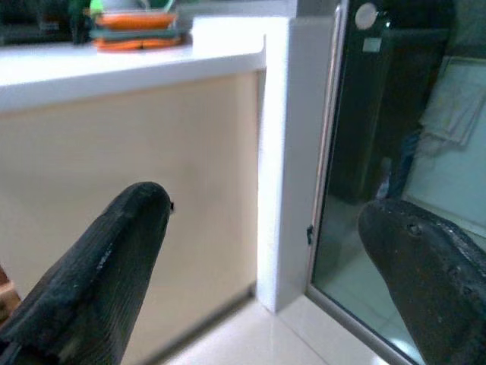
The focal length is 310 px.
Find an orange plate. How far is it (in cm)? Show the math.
Pixel: (150, 43)
Edges: (96, 45), (179, 43)
Size in pixels = √((179 - 96)² + (45 - 43)²) = 83 px
Physical size ≈ 18.6 cm
Depth = focal length · physical size / size in pixels = 310 · 18.6 / 83 = 69.5 cm
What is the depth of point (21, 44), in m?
0.944
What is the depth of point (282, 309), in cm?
93.1
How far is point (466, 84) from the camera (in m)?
0.935
